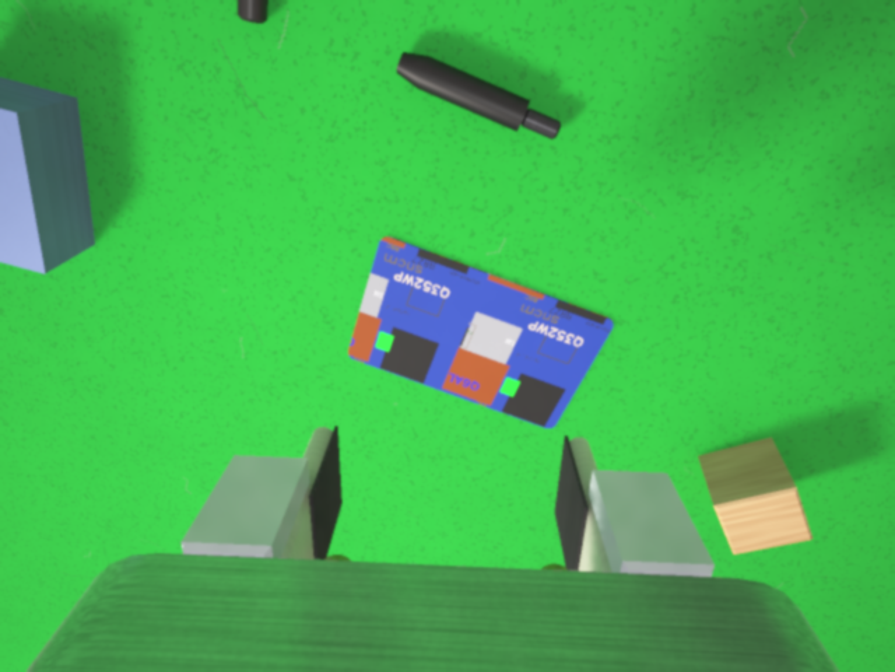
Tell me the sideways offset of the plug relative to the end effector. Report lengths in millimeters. Roughly 6 mm to the right.
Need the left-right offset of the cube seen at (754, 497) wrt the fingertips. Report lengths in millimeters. 104 mm to the right or so.
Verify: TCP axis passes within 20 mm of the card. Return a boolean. True
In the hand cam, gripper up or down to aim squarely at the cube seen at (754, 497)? Down, in the camera frame.
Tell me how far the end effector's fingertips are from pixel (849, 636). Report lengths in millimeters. Around 245 mm, I'd say.
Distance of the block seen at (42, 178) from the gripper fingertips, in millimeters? About 156 mm straight-line.
